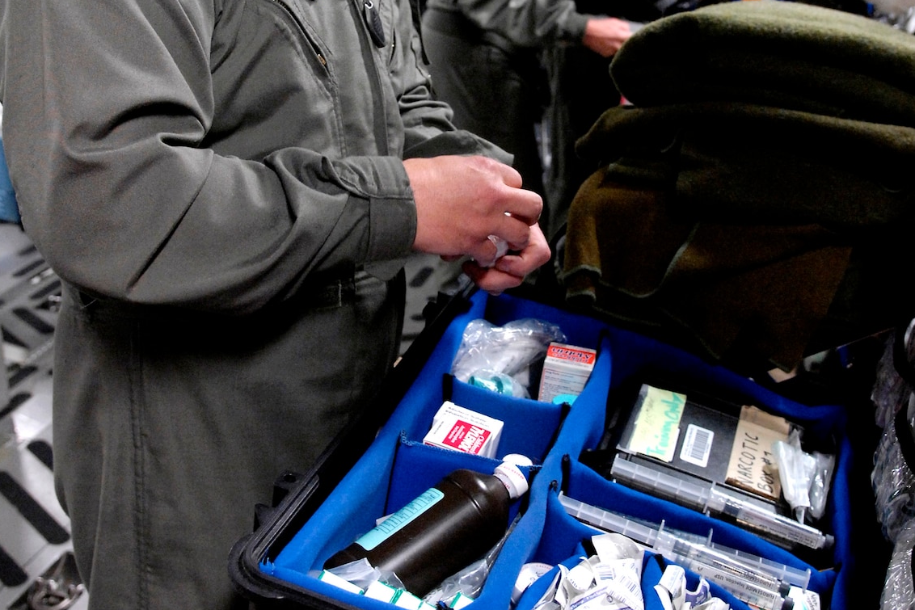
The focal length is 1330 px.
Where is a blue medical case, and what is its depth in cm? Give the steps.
Location: (542, 519)
Opposite edges: (237, 548), (862, 475)
Apparent size = sqrt((862 - 237)^2 + (548 - 475)^2) = 629 px
Actual size: about 62.8 cm
Distance = focal length * actual size / apparent size = 1330 * 62.8 / 629 = 132.8 cm
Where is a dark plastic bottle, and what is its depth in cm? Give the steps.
Location: (440, 527)
Opposite edges: (326, 567), (526, 478)
Apparent size = sqrt((526 - 326)^2 + (567 - 478)^2) = 219 px
Actual size: about 21.1 cm
Distance = focal length * actual size / apparent size = 1330 * 21.1 / 219 = 128.1 cm
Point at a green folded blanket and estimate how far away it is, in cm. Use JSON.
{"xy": [777, 165], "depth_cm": 146.2}
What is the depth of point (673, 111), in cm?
150.5
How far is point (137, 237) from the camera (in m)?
1.156
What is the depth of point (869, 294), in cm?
148.1
